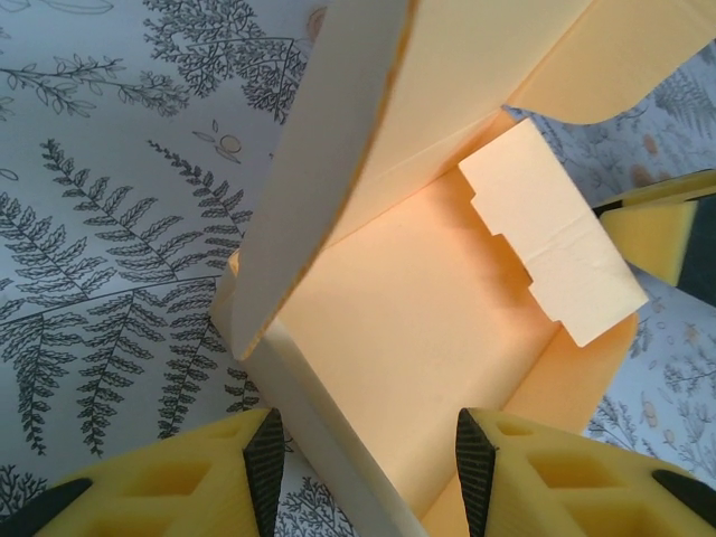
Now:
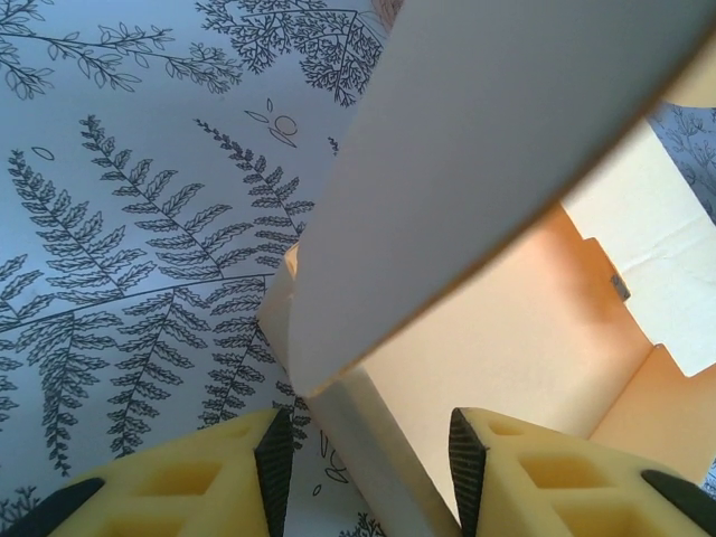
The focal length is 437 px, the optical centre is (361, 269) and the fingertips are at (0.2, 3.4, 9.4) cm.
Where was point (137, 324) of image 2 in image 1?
[100, 323]
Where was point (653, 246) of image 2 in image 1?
[550, 239]
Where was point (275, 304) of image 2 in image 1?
[223, 301]
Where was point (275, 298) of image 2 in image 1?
[222, 295]
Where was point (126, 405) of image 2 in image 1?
[94, 392]
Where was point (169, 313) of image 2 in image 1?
[130, 312]
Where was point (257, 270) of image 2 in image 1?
[208, 272]
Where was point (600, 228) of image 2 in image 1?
[505, 225]
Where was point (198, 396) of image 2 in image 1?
[158, 383]
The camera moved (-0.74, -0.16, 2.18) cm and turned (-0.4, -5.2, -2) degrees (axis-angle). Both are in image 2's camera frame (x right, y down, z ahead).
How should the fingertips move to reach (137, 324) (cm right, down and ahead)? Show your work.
In image 1: (100, 323)
Lens distortion: small
With the camera's turn undone = (100, 323) rotated by (0.4, 5.2, 2) degrees = (150, 309)
Parallax in y = 309 - 324 = -15 px
Pixels from centre = 309 - 269 = 40 px
Depth = (focal length × move down - pixels from centre × move ahead) / parallax = (437 × (-0.16) - 40 × 2.18) / (-15) = (-69.92 - 87.2) / (-15) = -157.12 / (-15) = 10.5 cm
Right of the camera = (x - centre x) × depth / focal length = (137 - 361) × 10.5 / 437 = -5.4 cm
Down from the camera = (y - centre y) × depth / focal length = (324 - 269) × 10.5 / 437 = 1.3 cm
Offset = (right, down, depth) - fingertips = (-5.4, 1.3, 10.5) - (0.2, 3.4, 9.4) = (-5.6, -2.1, 1.1) cm
Between the fingers? no
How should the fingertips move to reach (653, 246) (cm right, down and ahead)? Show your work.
In image 1: (550, 239)
Lens distortion: small
With the camera's turn undone = (550, 239) rotated by (0.4, 5.2, 2) degrees = (600, 242)
Parallax in x = 600 - 653 = -53 px
Pixels from centre = 600 - 361 = 239 px
Depth = (focal length × move right - pixels from centre × move ahead) / parallax = (437 × (-0.74) - 239 × 2.18) / (-53) = (-323.38 - 521.02) / (-53) = -844.4 / (-53) = 15.9 cm
Right of the camera ≈ 10.8 cm
Down from the camera ≈ -0.8 cm
Offset = (right, down, depth) - fingertips = (10.8, -0.8, 15.9) - (0.2, 3.4, 9.4) = (10.6, -4.2, 6.5) cm
Between the fingers? no
